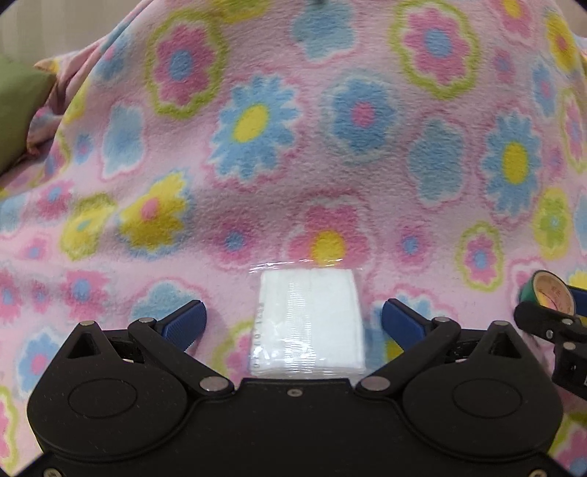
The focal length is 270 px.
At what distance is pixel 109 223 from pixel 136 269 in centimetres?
3.9

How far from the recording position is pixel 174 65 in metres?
0.151

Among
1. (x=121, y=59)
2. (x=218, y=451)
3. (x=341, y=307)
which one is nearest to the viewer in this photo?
(x=218, y=451)

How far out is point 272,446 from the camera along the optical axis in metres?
0.041

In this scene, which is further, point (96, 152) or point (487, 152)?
point (96, 152)

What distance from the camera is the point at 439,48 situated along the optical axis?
5.06 inches

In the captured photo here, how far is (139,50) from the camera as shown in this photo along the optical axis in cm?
14.3

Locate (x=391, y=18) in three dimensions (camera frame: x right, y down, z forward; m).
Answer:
(0.063, -0.146, 0.128)

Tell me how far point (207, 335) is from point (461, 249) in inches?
6.62

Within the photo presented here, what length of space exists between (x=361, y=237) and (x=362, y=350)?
0.078 m

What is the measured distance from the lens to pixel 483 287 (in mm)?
149

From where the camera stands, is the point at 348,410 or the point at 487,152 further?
the point at 487,152

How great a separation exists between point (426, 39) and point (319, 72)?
0.078m

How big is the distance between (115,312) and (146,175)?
0.323 ft

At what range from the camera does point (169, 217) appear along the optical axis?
15.7 cm

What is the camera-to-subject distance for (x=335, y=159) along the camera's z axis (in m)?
0.154

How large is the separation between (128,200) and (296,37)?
162 mm

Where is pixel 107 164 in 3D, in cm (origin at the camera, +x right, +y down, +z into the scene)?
(-15.6, -6.1, 18.0)

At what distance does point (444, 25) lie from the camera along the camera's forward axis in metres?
0.122

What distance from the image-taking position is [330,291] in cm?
12.9

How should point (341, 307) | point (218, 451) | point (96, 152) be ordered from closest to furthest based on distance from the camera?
point (218, 451), point (341, 307), point (96, 152)

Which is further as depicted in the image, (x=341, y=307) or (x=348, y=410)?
(x=341, y=307)

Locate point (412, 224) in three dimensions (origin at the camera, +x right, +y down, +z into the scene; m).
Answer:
(0.074, -0.010, 0.164)
